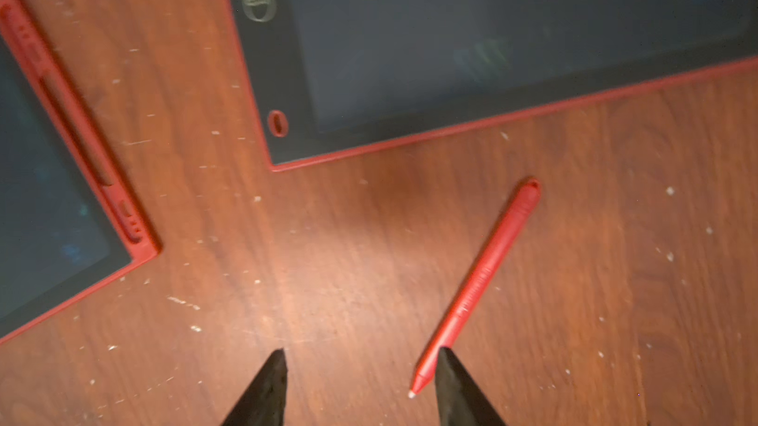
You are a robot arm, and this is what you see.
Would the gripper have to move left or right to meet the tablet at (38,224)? Left.
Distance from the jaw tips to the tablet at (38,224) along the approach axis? ~7.6 cm.
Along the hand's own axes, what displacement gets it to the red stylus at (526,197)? Right 6.8 cm / up 2.5 cm / forward 5.9 cm.
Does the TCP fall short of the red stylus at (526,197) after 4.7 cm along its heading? Yes.
